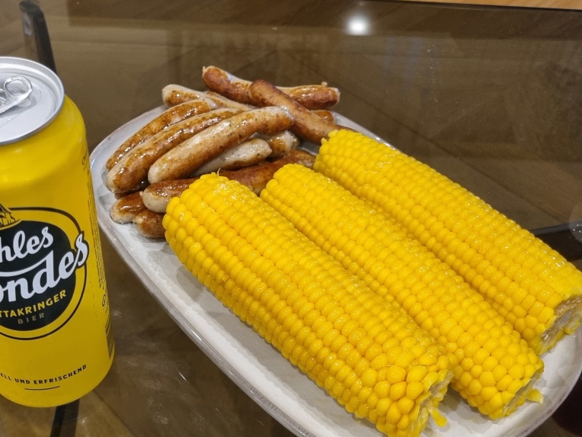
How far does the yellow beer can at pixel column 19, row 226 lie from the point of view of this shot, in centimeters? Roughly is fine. 36 cm.
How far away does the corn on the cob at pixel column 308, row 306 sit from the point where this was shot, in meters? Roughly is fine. 0.44 m.
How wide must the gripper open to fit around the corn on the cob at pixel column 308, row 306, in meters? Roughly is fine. 0.05 m.
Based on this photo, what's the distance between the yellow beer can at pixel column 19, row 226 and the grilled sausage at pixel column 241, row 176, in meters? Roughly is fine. 0.19 m.
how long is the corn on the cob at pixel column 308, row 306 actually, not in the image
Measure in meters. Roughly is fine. 0.16 m.
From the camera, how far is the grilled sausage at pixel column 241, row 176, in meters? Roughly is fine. 0.53 m.
